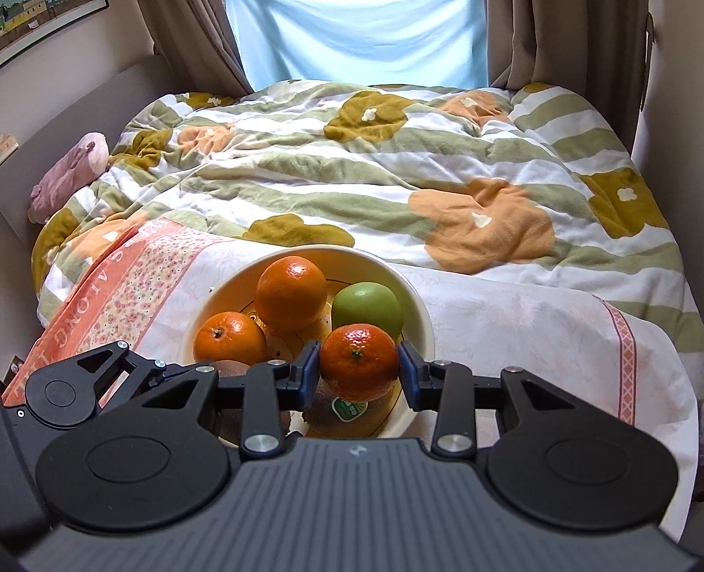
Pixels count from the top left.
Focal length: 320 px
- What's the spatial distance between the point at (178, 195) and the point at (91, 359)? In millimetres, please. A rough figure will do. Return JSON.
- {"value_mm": 864}
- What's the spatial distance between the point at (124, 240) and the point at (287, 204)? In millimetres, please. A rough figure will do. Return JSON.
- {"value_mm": 377}
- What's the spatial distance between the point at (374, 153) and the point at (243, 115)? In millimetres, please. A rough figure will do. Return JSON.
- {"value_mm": 674}
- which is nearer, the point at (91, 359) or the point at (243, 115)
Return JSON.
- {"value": "point at (91, 359)"}
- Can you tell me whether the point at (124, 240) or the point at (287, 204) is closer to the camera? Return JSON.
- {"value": "point at (124, 240)"}
